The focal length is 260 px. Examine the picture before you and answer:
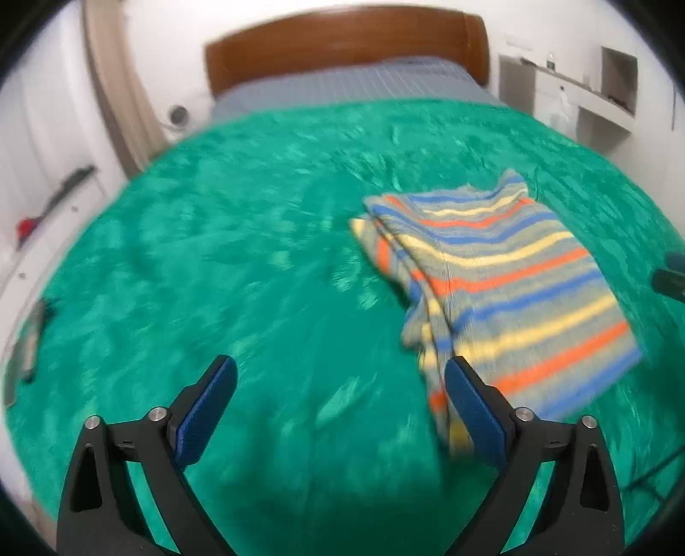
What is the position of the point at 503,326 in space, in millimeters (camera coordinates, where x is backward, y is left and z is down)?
(-143, -104, 27)

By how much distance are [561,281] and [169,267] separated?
0.39 meters

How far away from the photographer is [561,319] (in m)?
0.14

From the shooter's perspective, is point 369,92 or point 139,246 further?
point 369,92

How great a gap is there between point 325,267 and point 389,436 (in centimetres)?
14.2

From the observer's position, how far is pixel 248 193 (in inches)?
13.51

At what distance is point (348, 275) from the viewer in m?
0.21

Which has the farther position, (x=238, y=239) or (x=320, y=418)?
(x=238, y=239)

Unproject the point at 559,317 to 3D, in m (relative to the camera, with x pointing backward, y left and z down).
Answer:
(-0.138, -0.157, 0.024)

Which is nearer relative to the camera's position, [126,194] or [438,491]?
[438,491]

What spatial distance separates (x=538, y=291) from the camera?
6.09 inches

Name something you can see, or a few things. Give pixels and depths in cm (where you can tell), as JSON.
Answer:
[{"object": "brown headboard", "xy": [343, 47]}, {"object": "striped shirt", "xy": [505, 291], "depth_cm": 16.2}, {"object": "wall shelf", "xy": [570, 86]}]

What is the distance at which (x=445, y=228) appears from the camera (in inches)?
8.54

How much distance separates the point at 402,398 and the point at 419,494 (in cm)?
6.0

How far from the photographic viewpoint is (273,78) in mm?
1173

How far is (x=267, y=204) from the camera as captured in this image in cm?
31.1

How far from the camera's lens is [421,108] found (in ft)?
2.09

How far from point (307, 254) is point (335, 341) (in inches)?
3.70
